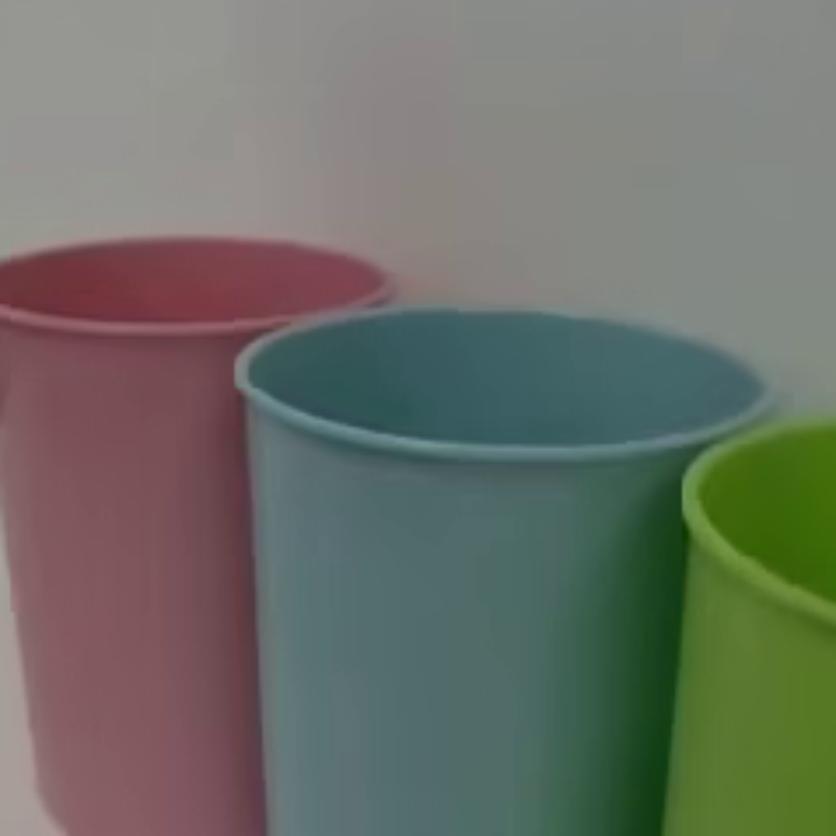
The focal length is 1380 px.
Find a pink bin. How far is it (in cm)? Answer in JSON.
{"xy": [113, 407], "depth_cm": 47.7}
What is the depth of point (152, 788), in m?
0.551
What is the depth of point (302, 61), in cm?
58.8
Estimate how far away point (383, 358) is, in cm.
48.9
